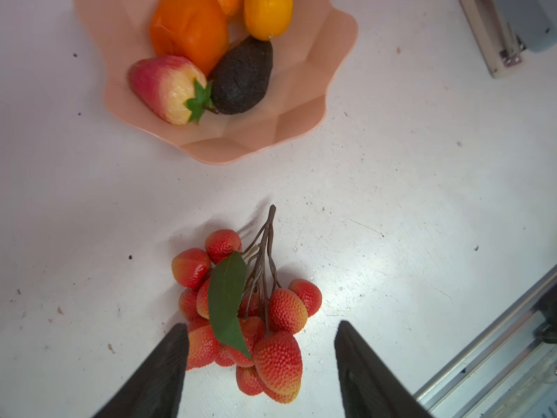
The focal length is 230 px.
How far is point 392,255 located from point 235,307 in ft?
0.679

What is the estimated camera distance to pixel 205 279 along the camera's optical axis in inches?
8.46

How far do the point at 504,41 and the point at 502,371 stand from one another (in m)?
0.377

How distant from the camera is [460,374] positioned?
296 mm

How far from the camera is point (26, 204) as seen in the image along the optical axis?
22.5 centimetres

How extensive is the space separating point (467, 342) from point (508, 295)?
76mm

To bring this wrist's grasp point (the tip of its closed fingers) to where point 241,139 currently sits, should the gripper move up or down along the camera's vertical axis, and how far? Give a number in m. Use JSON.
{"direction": "up", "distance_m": 0.115}

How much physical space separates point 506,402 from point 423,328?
0.404 feet

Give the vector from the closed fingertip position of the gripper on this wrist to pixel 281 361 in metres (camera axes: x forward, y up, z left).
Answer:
(0.082, -0.056, -0.010)

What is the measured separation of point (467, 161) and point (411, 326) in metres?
0.206

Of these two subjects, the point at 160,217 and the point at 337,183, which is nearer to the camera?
the point at 160,217

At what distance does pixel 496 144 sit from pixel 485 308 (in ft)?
0.636

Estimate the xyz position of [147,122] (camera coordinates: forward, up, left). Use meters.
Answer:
(0.202, 0.074, 0.120)

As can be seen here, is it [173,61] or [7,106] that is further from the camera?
[7,106]

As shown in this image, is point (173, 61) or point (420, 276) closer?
point (173, 61)

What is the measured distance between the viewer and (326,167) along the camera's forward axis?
0.939 ft

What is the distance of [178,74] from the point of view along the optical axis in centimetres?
19.2

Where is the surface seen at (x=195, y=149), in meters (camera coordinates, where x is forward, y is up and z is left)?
(0.208, 0.051, 0.077)

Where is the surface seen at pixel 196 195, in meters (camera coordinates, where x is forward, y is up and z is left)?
(0.257, 0.014, 0.094)

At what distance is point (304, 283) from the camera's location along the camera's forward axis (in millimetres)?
246

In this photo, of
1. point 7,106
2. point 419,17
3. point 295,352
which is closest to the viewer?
point 295,352

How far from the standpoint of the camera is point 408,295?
29.2 centimetres

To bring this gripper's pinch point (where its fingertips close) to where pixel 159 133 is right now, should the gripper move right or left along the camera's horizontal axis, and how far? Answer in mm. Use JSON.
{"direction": "left", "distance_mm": 100}

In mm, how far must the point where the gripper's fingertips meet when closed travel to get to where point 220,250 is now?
137

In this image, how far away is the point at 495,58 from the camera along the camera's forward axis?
32.4 centimetres

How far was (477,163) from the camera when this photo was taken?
32.1cm

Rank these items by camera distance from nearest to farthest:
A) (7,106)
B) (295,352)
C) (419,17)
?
1. (295,352)
2. (7,106)
3. (419,17)
